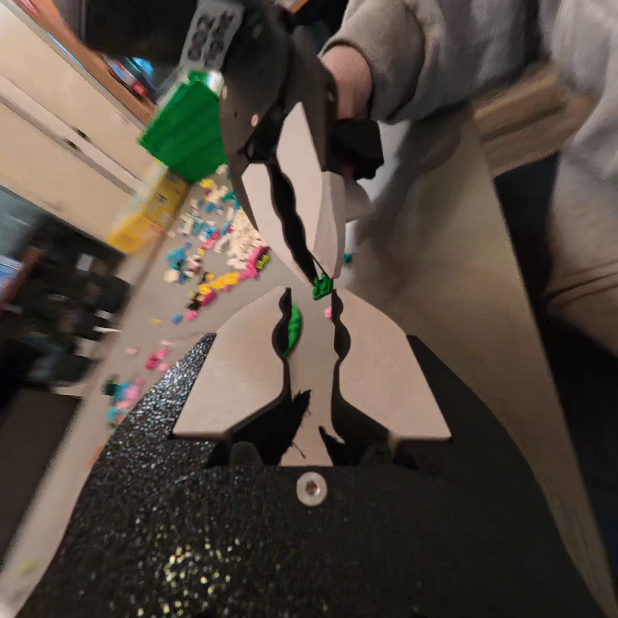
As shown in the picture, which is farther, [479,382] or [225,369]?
[479,382]

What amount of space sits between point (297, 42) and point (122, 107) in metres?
5.666

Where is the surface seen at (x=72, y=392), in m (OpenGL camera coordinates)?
(-0.434, -0.153, -0.475)

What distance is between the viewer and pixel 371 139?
0.146 m

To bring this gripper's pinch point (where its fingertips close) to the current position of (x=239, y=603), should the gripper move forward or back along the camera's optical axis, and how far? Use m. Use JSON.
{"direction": "back", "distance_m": 0.106}

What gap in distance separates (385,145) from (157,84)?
188.61 inches

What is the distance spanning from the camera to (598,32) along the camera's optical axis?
0.397 feet

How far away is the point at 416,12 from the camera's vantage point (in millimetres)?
180

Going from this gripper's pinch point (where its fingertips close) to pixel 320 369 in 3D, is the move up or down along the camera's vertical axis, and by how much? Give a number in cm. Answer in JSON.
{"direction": "down", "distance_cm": 5.4}

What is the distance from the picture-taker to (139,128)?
4.140m

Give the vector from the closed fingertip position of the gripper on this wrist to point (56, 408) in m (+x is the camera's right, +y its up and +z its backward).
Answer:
(-0.460, -0.191, -0.328)

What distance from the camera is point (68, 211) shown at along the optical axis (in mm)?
3286

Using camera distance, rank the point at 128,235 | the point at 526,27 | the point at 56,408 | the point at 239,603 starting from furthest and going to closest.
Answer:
the point at 128,235 → the point at 56,408 → the point at 526,27 → the point at 239,603

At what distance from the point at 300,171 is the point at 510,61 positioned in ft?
0.655

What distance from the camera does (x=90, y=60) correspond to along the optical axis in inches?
99.46

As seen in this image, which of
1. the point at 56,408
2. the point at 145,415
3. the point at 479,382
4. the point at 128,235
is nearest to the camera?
the point at 145,415

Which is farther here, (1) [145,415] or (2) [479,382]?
(2) [479,382]

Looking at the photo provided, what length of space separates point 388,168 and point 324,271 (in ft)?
0.532

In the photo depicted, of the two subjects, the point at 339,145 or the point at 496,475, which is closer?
the point at 496,475

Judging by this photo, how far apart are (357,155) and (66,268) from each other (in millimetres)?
4437

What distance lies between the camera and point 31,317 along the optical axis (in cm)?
129.1

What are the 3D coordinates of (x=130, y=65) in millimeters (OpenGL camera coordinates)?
(-1991, 2711, -2886)

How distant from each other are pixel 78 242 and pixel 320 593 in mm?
4593

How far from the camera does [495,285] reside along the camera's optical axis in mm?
147

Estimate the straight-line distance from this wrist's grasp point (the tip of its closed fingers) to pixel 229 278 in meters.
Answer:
0.201

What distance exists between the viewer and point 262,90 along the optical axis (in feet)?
0.481

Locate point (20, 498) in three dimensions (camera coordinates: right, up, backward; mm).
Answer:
(-465, -306, -419)
